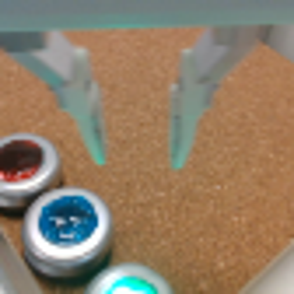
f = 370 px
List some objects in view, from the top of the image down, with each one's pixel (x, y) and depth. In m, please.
- blue silver round button: [29, 166]; 0.318 m
- blue silver round button: [68, 232]; 0.276 m
- blue silver round button: [127, 278]; 0.256 m

